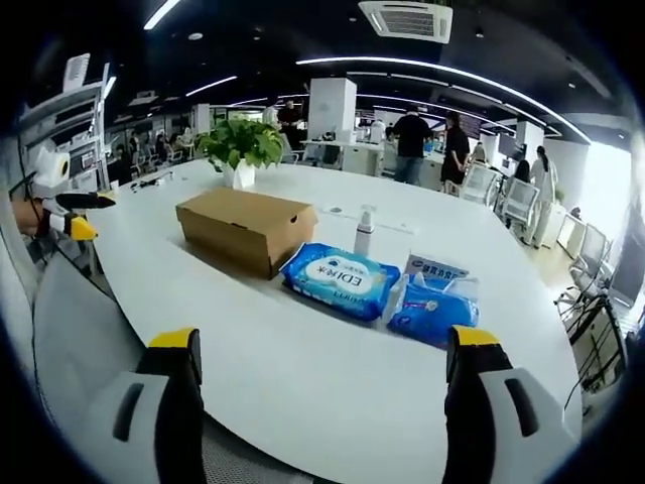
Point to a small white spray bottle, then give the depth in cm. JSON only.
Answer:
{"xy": [365, 233], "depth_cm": 36.7}

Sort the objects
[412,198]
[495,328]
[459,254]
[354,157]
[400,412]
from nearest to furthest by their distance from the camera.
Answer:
1. [400,412]
2. [495,328]
3. [459,254]
4. [412,198]
5. [354,157]

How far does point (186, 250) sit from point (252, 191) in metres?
0.447

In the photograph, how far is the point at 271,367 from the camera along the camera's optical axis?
219 mm

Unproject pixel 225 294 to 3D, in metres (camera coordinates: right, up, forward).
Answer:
(-0.163, -0.095, 0.320)

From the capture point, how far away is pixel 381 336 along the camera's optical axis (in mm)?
269

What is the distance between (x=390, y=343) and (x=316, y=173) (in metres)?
0.992

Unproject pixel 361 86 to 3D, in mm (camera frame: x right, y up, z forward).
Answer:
(1128, 4443, 4978)

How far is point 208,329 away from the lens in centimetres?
25.5

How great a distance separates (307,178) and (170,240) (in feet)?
2.308

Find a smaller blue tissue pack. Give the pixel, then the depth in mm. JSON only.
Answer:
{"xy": [434, 304], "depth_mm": 251}

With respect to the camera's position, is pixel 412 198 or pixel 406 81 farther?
pixel 406 81

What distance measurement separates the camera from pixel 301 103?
17.103 feet

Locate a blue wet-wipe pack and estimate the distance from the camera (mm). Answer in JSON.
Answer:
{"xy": [340, 279], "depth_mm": 323}

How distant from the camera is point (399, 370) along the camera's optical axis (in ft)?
0.718

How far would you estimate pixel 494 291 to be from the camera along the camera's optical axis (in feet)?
1.102

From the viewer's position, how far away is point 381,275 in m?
0.328

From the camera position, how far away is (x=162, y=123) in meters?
4.157

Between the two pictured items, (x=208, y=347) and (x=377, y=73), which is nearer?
(x=208, y=347)

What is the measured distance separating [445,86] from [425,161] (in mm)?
2946
